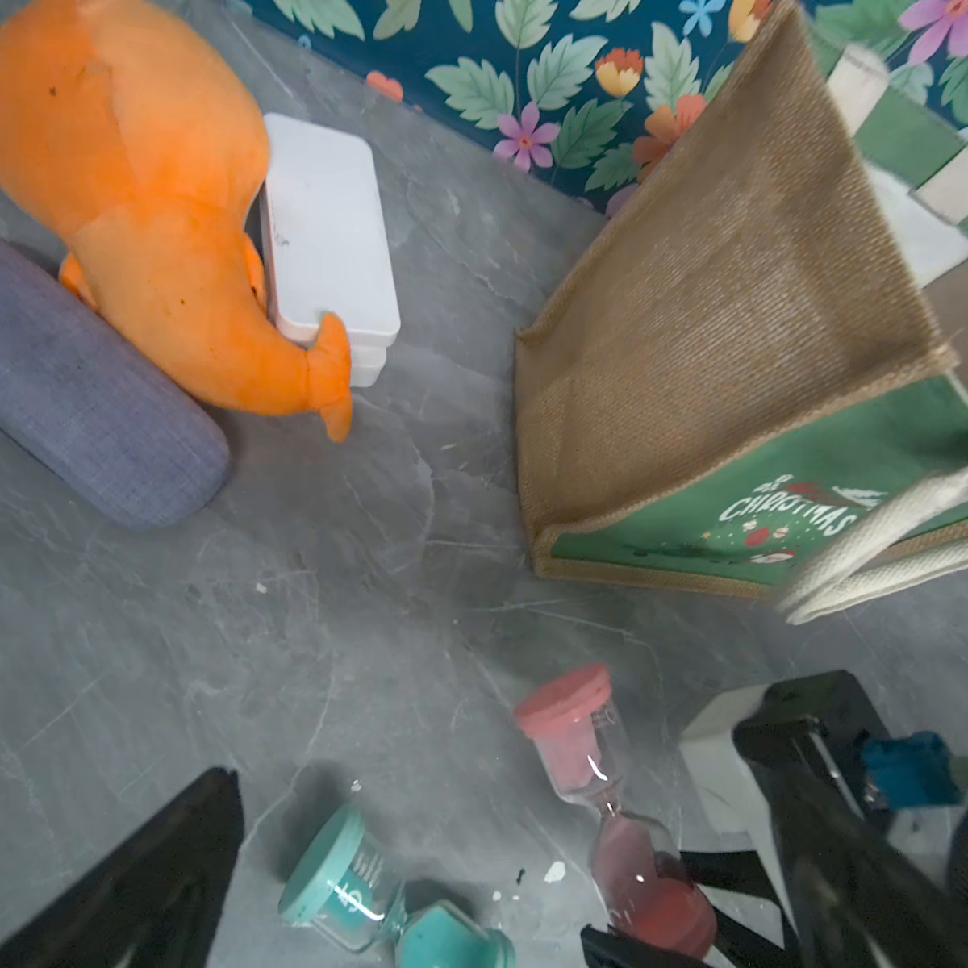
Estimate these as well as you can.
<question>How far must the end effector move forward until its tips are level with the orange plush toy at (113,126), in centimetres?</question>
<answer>21.4 centimetres ahead.</answer>
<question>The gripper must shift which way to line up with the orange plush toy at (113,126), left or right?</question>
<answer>Hmm, left.</answer>
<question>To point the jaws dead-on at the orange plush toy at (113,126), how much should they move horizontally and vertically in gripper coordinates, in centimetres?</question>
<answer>You'd move 17.5 centimetres left and 11.4 centimetres up.</answer>
